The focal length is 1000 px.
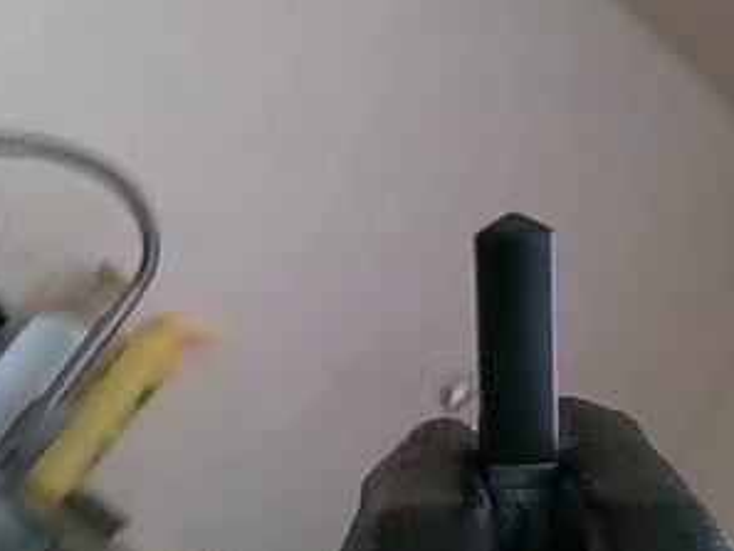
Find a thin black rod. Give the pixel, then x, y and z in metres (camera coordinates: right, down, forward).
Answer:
(517, 354), at (0.013, 0.007, 0.083)

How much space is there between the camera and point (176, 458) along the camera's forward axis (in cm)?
95.0

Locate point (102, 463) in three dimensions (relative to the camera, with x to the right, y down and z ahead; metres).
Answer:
(-0.246, 0.175, 0.933)

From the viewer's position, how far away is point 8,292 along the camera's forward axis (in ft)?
3.042

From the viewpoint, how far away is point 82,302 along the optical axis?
91.9cm

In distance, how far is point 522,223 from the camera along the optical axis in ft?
0.278

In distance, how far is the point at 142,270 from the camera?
93.5cm

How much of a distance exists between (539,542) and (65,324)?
0.835m

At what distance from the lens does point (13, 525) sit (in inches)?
29.75

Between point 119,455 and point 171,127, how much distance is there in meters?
0.311

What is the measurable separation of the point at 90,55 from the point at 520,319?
0.933 m

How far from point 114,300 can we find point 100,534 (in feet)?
0.686

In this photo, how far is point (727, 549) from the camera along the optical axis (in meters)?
0.068

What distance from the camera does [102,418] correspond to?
911mm

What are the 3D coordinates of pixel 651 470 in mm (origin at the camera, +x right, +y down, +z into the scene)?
(23, 16, 80)
